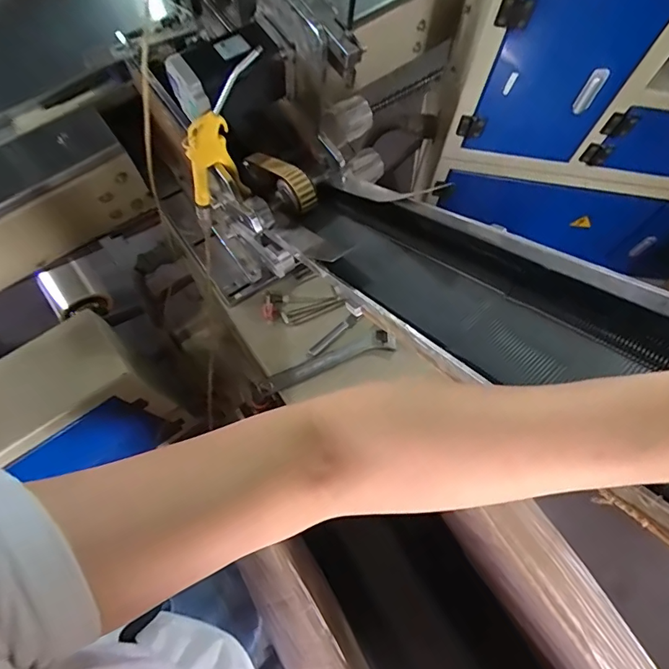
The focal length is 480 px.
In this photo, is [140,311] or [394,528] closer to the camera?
[394,528]

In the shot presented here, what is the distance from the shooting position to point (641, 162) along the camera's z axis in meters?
0.963

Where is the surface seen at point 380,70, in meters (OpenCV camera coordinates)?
(0.107, -0.609, 1.103)

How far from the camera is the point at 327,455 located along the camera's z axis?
0.891 feet

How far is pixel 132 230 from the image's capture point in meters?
1.212

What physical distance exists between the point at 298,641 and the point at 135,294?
3.400ft

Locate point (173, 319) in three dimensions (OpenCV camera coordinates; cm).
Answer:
(-44.6, -4.0, 131.9)

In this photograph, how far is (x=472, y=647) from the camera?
925mm

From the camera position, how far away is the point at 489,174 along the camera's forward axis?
1.074 metres

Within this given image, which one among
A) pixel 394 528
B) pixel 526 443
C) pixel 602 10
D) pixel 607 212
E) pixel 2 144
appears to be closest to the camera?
pixel 526 443

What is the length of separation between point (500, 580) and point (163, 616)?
0.462 metres

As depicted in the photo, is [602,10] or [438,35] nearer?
[602,10]

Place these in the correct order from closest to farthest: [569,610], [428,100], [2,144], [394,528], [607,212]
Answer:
[569,610]
[2,144]
[394,528]
[607,212]
[428,100]

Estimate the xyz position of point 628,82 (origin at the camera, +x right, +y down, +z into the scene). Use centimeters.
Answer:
(49.3, -42.4, 80.1)

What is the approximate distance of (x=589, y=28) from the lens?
73.2 centimetres

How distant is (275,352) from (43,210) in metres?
0.496

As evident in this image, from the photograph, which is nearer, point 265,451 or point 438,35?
point 265,451

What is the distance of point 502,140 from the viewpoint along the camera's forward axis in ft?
3.177

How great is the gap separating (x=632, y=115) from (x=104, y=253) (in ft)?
4.216

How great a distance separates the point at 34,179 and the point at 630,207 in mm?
1231

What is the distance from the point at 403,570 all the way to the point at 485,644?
0.642 feet

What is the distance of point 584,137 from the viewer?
0.926 metres

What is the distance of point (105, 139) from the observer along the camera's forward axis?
2.644 feet
